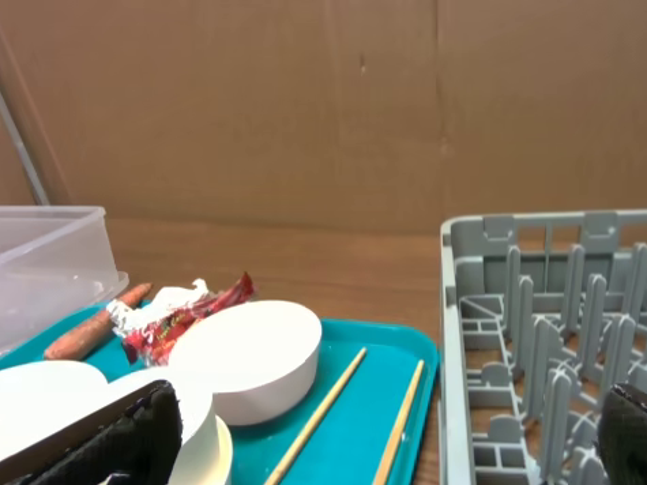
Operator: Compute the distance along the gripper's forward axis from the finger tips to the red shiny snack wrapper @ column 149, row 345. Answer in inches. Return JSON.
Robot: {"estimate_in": 9.8}
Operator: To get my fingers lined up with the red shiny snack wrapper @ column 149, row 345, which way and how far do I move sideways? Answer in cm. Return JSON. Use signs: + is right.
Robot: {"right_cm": -21.7}
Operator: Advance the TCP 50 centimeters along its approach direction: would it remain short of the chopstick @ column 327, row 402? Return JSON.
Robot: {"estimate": false}
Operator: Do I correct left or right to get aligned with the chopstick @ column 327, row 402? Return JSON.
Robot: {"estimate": "left"}
